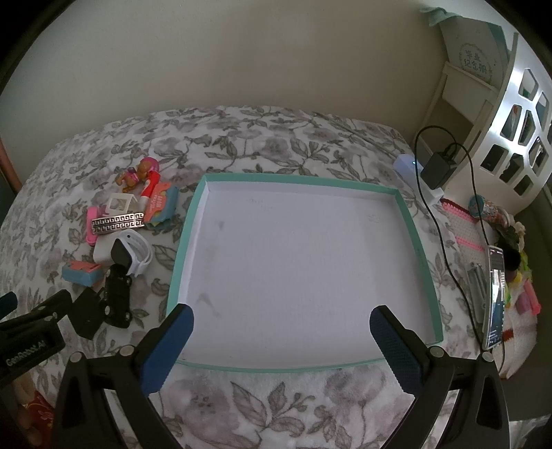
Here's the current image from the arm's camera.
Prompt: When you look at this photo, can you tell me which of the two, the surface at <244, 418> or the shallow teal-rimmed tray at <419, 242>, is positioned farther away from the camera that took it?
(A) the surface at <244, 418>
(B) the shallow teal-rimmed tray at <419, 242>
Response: B

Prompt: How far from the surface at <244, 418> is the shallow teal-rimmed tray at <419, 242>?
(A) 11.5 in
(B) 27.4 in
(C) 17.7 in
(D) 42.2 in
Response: A

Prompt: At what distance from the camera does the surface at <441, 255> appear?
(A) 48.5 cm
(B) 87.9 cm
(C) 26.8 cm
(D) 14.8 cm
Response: C

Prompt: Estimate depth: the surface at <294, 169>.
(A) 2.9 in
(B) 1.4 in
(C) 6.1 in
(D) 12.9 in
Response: D

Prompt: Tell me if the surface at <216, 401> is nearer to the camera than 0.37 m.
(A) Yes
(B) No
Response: A

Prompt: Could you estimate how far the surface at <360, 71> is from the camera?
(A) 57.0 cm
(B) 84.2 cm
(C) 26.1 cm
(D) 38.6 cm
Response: D

